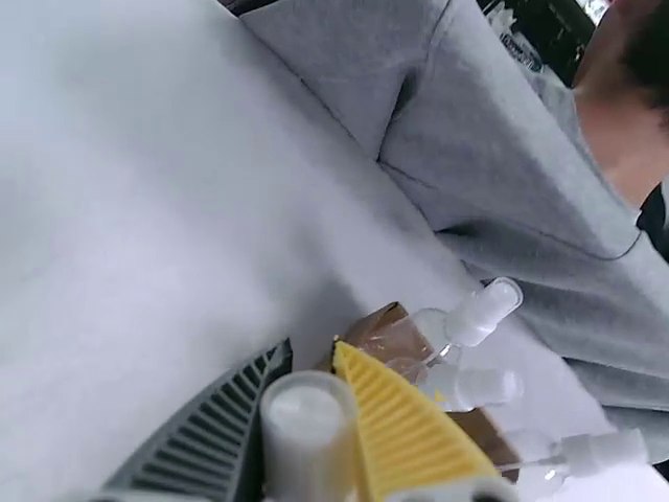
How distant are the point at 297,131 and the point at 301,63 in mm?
57

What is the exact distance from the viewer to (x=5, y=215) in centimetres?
26.0

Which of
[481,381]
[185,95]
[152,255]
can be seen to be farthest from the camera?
[185,95]

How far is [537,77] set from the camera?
15.64 inches

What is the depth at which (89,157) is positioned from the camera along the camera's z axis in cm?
30.1

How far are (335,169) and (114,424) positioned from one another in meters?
0.273

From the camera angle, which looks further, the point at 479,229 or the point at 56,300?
the point at 479,229

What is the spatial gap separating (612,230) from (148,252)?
0.284m

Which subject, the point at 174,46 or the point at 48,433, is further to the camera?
the point at 174,46

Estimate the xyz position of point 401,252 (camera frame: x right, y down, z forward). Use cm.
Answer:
(6.1, 0.1, 44.1)

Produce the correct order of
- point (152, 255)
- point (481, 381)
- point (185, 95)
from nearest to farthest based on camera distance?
point (481, 381) < point (152, 255) < point (185, 95)

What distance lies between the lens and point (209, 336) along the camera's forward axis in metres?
0.299

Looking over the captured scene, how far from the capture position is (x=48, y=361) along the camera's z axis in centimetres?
24.3

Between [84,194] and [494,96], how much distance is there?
9.94 inches

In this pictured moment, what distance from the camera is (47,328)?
249 millimetres

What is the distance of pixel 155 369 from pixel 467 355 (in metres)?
0.278

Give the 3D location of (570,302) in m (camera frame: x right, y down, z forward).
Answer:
(0.194, 0.042, 0.393)

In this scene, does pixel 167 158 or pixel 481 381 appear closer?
pixel 481 381

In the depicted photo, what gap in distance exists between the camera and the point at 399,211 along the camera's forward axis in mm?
462

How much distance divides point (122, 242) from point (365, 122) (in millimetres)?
221

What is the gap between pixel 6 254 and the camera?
0.252 meters

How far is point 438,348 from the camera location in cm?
26.0

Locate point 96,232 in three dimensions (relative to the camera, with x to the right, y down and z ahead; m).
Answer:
(-0.144, -0.012, 0.285)
